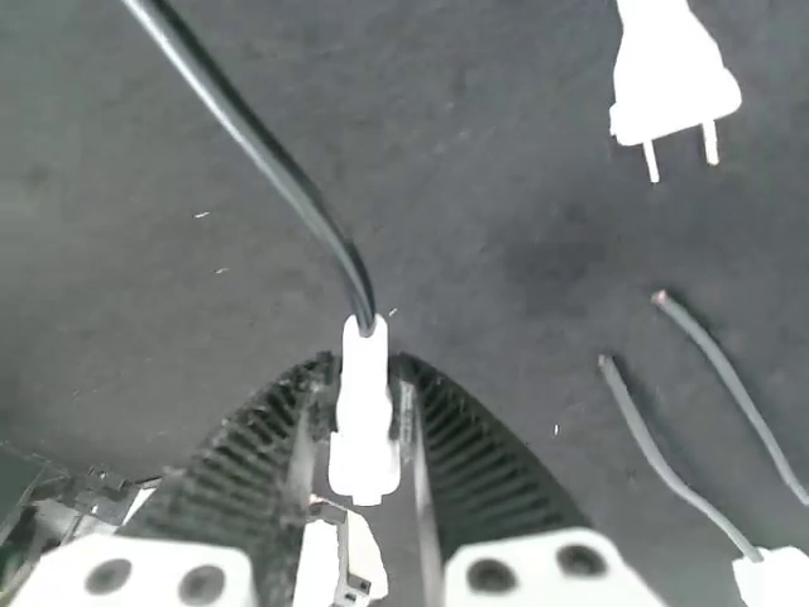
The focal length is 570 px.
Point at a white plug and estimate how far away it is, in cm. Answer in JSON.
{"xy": [360, 431], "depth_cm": 12.2}
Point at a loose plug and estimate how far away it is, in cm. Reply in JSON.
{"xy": [670, 76], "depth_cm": 11.9}
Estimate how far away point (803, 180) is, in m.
0.139
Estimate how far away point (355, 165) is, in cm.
15.1
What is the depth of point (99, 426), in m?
0.239
